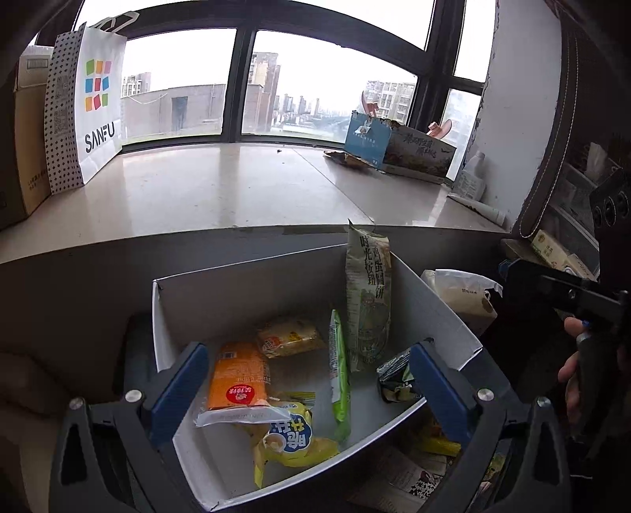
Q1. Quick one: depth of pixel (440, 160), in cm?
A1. approximately 66.6 cm

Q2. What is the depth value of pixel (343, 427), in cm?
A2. approximately 19.6 cm

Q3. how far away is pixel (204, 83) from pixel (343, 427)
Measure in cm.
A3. approximately 88.1 cm

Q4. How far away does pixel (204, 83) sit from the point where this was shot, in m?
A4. approximately 0.523 m

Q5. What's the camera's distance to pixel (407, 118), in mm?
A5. approximately 811 mm

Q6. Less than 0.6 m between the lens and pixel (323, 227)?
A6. yep

